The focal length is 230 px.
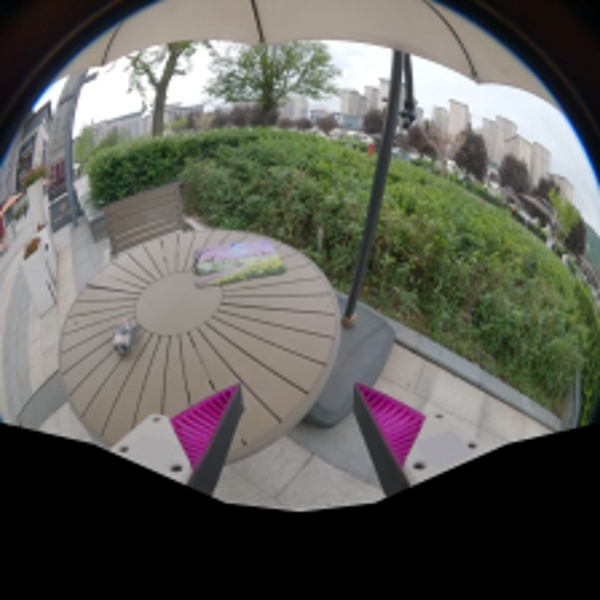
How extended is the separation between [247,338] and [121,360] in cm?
30.4

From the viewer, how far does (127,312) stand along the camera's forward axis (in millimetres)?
498

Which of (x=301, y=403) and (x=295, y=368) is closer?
(x=301, y=403)

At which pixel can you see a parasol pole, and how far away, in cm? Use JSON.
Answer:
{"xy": [373, 194], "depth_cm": 88.0}

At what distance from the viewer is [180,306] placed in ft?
1.773

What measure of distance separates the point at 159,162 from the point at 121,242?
2.741 m

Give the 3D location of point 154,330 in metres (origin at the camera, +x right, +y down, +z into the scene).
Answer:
(-0.344, 0.074, 0.470)

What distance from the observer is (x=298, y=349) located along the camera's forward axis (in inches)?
18.98

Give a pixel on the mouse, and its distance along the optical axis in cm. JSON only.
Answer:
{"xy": [124, 338], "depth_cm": 40.3}

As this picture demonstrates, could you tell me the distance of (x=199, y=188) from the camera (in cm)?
255.5

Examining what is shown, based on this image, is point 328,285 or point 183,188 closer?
point 328,285

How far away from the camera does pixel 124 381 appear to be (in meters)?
0.356

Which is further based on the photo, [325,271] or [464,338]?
[325,271]

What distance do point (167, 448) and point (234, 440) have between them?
31.0 cm

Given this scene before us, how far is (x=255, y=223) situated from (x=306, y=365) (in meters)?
2.173

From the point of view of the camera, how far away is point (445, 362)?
4.779ft

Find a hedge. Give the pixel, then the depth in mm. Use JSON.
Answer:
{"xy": [403, 215], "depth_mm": 1427}

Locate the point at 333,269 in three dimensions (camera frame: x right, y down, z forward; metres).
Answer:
(0.279, -0.252, 1.951)

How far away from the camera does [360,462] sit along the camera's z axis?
37.82 inches

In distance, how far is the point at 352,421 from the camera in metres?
1.148

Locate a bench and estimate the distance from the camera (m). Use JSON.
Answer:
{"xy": [143, 215], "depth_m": 1.051}
